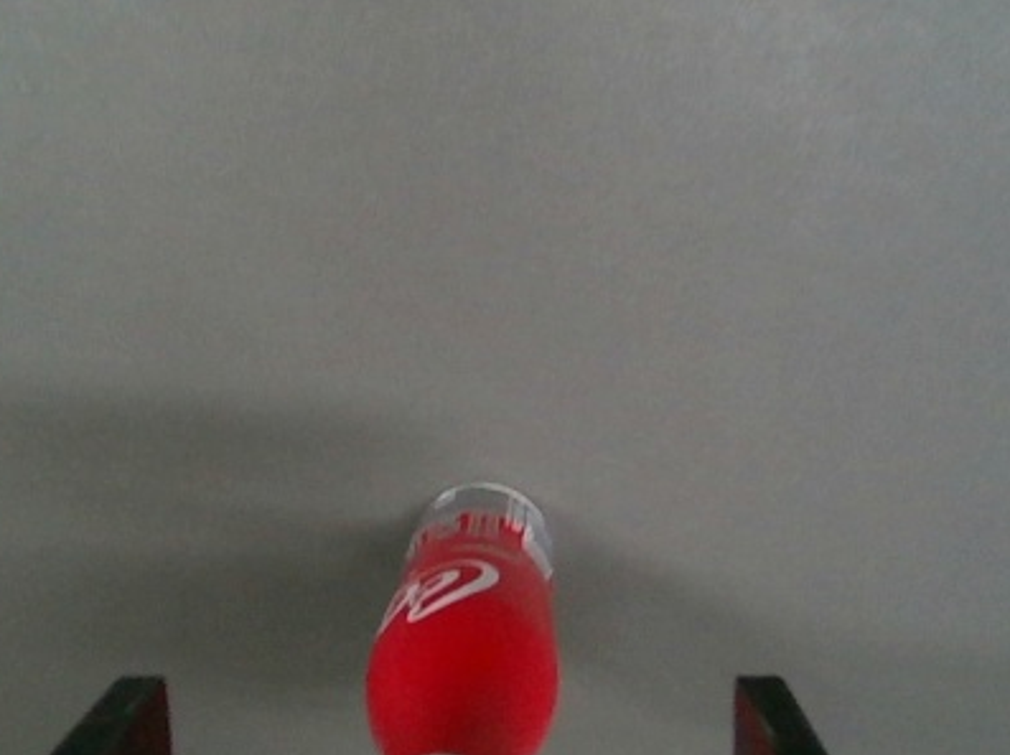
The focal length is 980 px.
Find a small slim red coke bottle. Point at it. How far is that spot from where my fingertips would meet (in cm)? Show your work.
Where the fingertips would meet: at (441, 696), depth ≈ 15.5 cm
Small slim red coke bottle: at (466, 657), depth ≈ 24.1 cm
Forward = object depth − fingertip depth = 24.1 − 15.5 = 8.6 cm
Right of the fingertips ≈ 0.1 cm
Down from the fingertips ≈ 2.0 cm
Distance = √(forward² + right² + down²) = √(8.6² + 0.1² + 2.0²) = 8.8 cm
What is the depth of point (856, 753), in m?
0.38
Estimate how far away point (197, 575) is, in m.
0.37
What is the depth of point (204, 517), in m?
0.37
